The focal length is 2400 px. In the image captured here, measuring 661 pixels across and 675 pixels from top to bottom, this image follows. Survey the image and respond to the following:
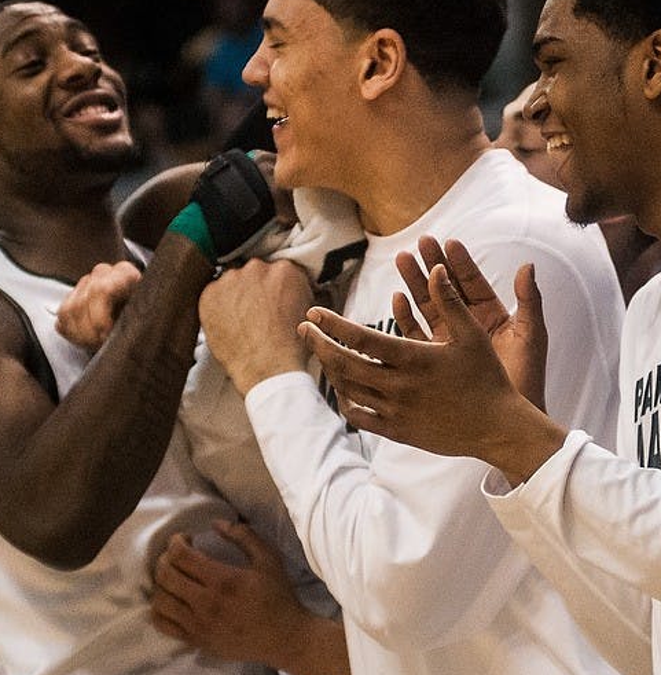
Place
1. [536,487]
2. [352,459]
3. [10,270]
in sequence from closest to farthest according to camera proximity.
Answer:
[536,487] → [352,459] → [10,270]

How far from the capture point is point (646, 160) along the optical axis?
296 centimetres

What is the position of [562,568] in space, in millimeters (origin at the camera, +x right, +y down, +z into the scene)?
(269, 267, 2772)

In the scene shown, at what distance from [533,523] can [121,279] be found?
1202mm

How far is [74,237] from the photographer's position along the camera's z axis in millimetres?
4006

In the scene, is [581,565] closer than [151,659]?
Yes

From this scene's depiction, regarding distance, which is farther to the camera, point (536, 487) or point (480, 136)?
point (480, 136)

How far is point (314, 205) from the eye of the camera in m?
3.66

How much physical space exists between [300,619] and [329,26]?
901 mm

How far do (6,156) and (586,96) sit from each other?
52.0 inches

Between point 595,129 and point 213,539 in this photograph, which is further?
point 213,539

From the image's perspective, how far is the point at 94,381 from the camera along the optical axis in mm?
3542

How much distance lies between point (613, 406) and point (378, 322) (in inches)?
14.4

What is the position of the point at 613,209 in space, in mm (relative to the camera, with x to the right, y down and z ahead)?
(354, -160, 3006)

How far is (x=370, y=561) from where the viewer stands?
3.16 m

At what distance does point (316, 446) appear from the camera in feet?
10.7

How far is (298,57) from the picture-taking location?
3.59 meters

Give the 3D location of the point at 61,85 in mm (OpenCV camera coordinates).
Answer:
(-442, -412, 3991)

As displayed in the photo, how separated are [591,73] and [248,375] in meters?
0.73

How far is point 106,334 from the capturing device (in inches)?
146

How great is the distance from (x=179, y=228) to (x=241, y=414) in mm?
330

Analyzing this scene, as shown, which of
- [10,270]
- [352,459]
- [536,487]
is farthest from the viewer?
[10,270]

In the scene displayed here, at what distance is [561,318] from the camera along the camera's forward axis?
3.37 metres
